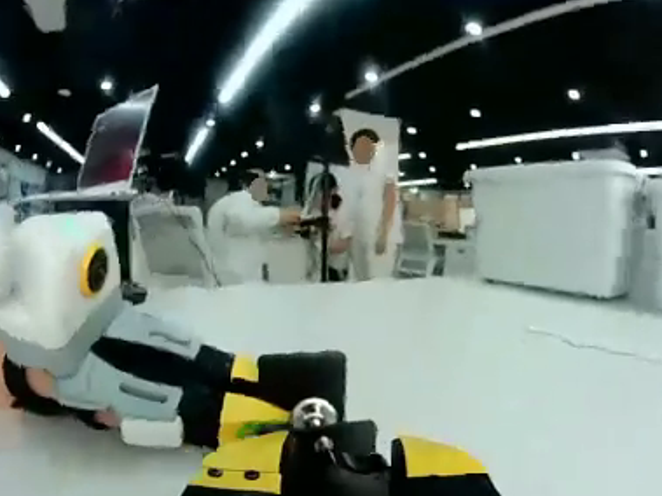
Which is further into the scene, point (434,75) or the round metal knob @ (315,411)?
point (434,75)

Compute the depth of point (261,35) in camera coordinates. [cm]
303.4 centimeters

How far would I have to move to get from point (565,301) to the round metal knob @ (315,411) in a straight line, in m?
0.654 meters

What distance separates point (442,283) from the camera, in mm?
836 millimeters

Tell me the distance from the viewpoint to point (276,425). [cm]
16.9 centimeters

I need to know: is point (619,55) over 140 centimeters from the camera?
yes

